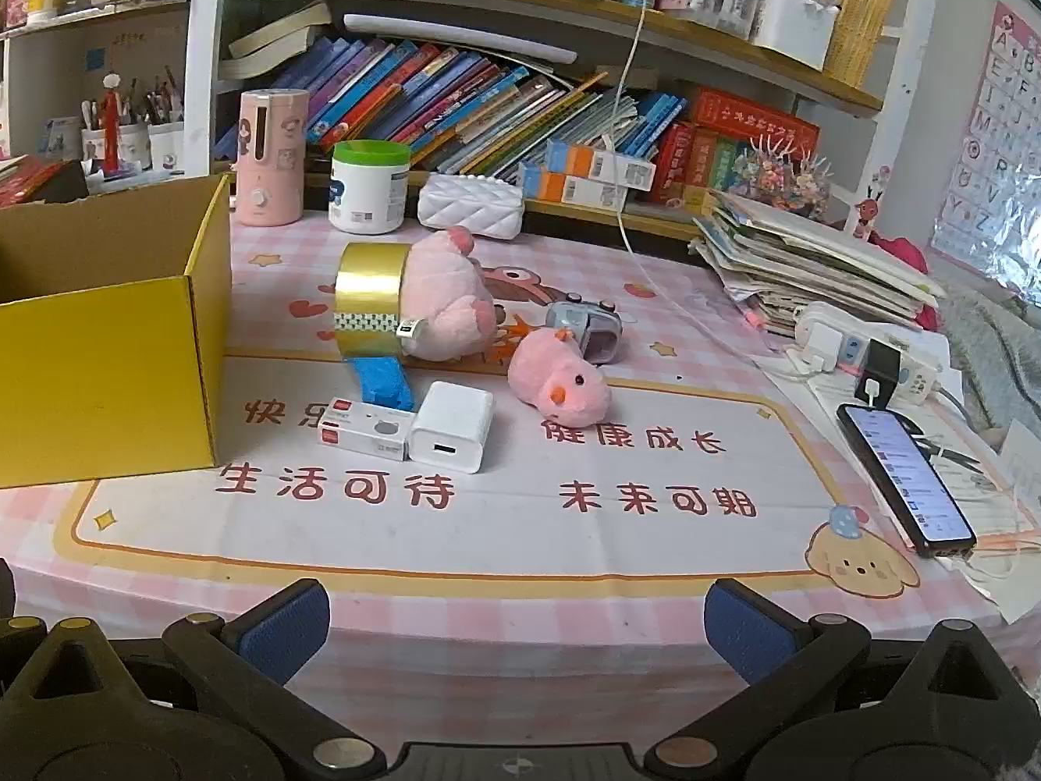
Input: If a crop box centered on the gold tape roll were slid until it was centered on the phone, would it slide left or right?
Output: right
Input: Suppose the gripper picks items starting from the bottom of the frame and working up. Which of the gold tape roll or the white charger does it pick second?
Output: the gold tape roll
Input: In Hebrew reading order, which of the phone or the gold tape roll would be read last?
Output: the gold tape roll
